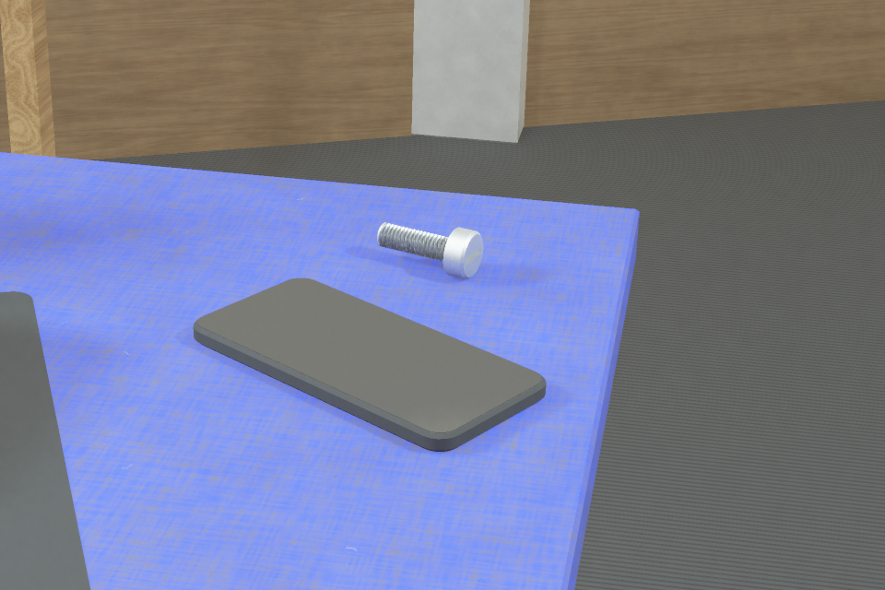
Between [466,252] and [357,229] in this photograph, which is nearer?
[466,252]

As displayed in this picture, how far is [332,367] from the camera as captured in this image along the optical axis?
734 millimetres

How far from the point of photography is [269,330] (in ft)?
2.502

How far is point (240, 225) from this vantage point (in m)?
0.884

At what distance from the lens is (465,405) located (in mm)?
708

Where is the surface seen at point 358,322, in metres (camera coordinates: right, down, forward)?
(-0.036, 0.012, 0.772)

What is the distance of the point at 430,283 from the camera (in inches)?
32.63

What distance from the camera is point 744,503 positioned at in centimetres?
231.9

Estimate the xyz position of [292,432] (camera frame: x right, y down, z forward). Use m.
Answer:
(-0.058, 0.054, 0.701)

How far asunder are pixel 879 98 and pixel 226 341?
3.213m

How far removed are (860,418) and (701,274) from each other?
0.501 meters

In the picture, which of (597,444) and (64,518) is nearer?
(64,518)

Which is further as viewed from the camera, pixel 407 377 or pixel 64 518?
pixel 407 377

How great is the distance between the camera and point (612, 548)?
2.216m

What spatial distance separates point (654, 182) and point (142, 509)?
8.967ft

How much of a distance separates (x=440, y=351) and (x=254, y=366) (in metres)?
0.077

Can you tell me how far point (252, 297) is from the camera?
0.791 meters

